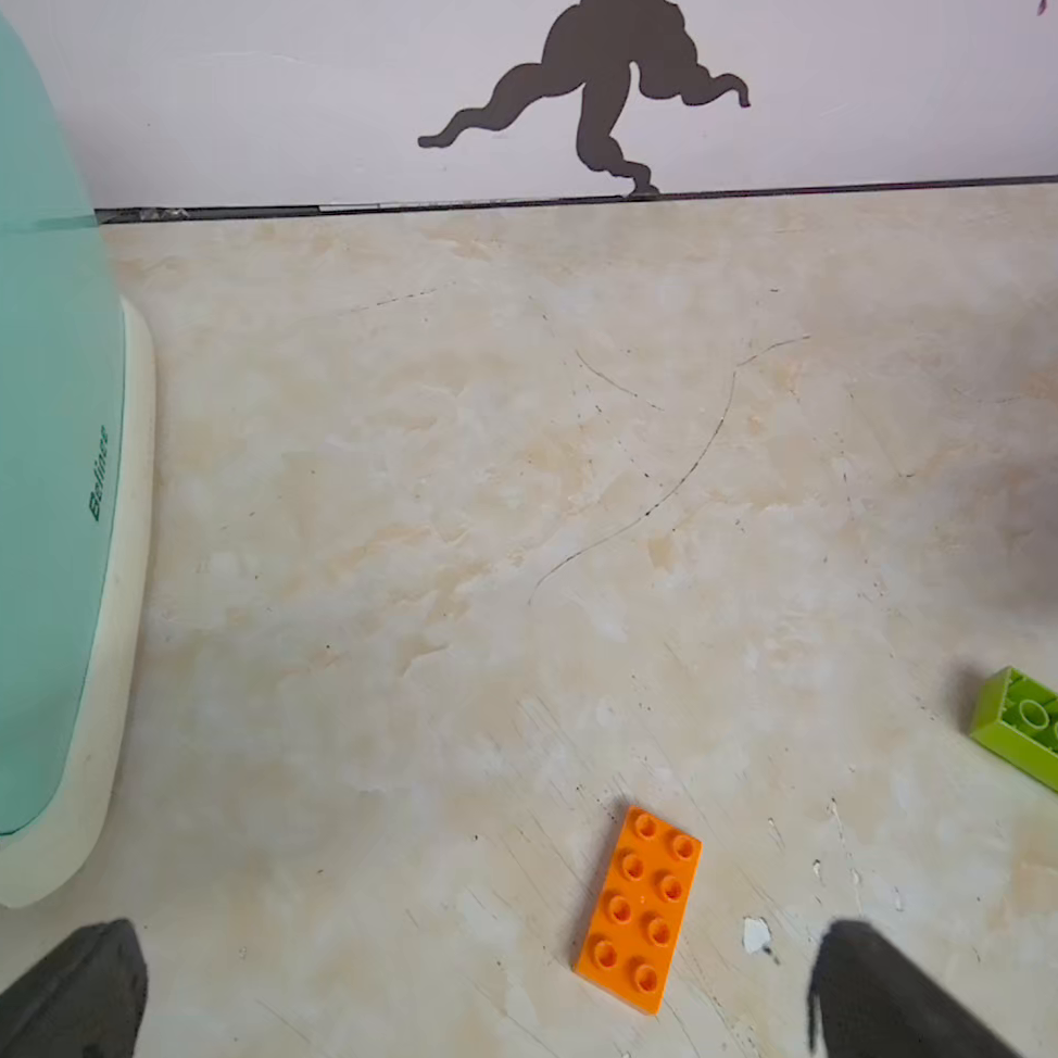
**If you trim the photo inward from its left edge, which gets cut off first, the orange brick at [632, 936] or the lime-green brick at [1031, 723]? Return JSON.**
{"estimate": "the orange brick"}

**Measuring each object's horizontal distance from the right edge of the image, which is farther, the orange brick at [632, 936] or the lime-green brick at [1031, 723]? Return JSON.**
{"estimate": "the orange brick"}

